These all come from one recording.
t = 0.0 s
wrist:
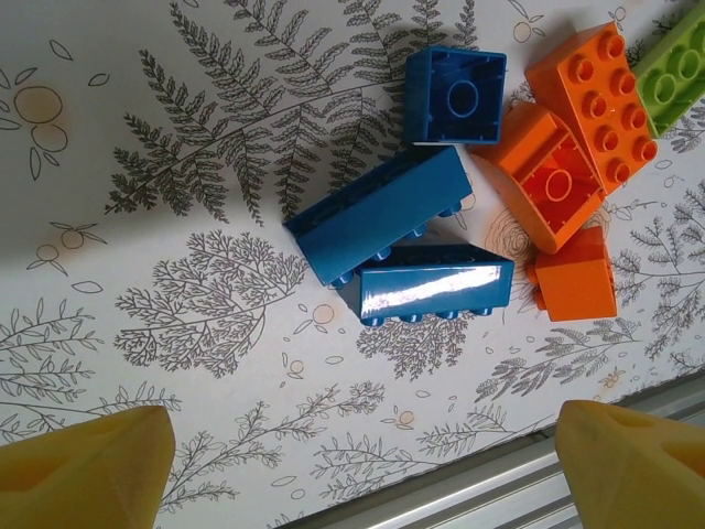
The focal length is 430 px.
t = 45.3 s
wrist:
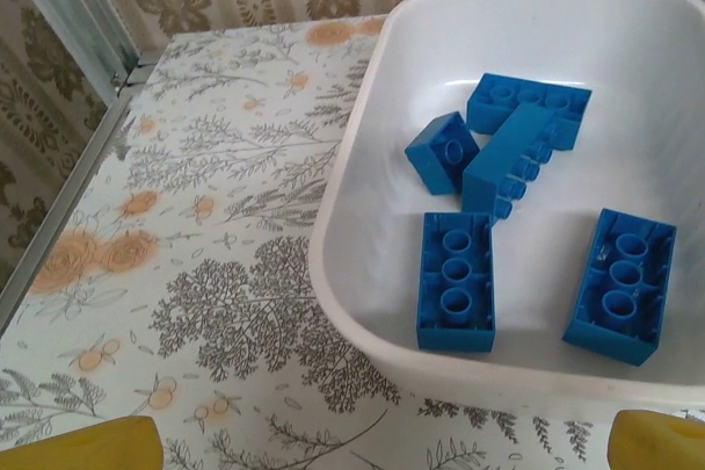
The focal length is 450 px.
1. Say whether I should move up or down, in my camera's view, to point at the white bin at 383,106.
up
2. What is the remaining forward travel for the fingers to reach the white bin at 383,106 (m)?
0.176m
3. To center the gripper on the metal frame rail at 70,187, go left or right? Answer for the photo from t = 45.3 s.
left
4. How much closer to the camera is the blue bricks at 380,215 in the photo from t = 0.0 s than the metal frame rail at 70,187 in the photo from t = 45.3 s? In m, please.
0.193m
